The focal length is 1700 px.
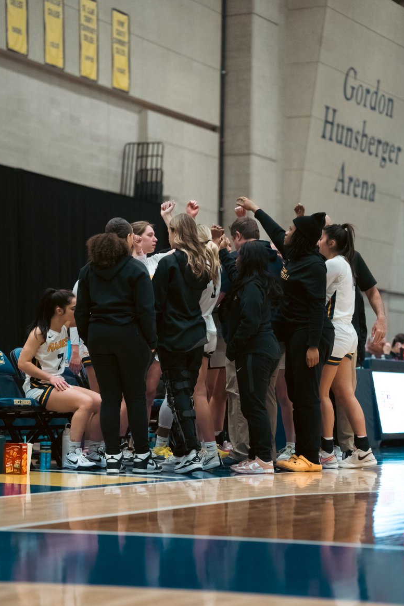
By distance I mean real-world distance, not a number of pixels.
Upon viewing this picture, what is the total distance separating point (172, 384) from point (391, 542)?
494 cm

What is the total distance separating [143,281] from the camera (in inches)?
421

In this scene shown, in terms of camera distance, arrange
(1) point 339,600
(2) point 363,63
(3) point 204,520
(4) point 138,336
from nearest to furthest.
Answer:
(1) point 339,600 < (3) point 204,520 < (4) point 138,336 < (2) point 363,63

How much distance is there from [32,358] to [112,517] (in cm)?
496

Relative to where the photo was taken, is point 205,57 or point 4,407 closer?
point 4,407

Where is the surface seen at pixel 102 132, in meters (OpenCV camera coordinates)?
(-1.68, -2.87, 28.58)

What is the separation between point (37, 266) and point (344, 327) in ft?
46.1

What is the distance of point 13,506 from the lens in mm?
8000

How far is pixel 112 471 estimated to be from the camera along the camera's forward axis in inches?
421

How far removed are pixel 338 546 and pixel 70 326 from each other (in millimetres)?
7435

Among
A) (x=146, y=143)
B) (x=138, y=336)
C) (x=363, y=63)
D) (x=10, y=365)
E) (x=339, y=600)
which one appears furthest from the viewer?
(x=363, y=63)

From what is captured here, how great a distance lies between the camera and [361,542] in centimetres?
618

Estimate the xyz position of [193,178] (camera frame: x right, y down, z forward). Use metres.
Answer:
(-0.16, -2.37, 32.22)

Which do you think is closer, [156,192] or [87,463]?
[87,463]

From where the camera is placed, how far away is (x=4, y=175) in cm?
2436

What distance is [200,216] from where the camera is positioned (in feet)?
107

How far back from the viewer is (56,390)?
11.9 m

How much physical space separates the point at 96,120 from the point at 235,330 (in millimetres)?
16967

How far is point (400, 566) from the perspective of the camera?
17.6 feet

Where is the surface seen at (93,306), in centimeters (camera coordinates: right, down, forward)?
(-70, 2, 1091)

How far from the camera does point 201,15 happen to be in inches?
1262

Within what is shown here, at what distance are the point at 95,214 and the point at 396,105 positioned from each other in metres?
14.1

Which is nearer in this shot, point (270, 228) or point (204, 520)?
point (204, 520)
